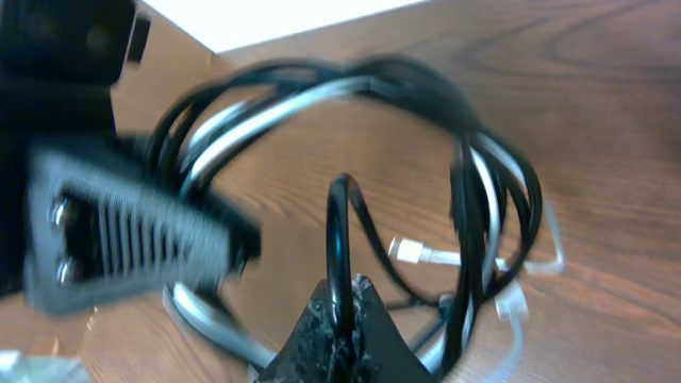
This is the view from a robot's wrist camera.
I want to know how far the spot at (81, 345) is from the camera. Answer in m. Maybe 0.795 m.
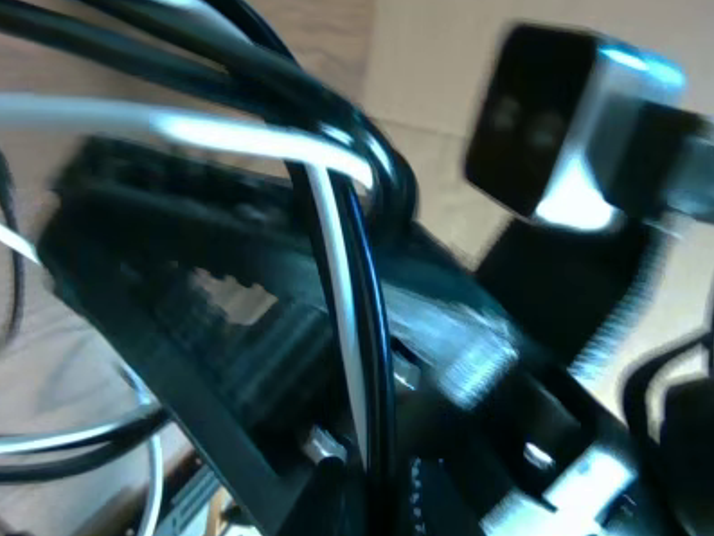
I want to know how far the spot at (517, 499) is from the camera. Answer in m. Maybe 0.108 m.
